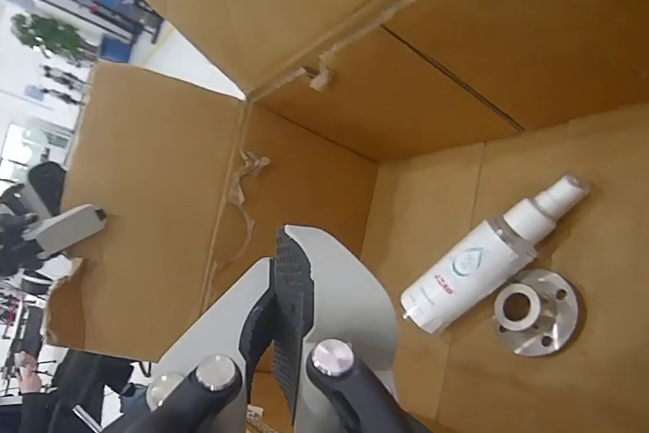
(1) In the picture, is moving to the round metal flange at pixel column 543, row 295 from the centre a move towards or away from the left edge?
Solution: away from
(2) If arms enter from the left and right edges of the photo and the nearer arm always does the grasp, should the right arm take the white spray bottle at pixel column 500, row 247?
Solution: yes
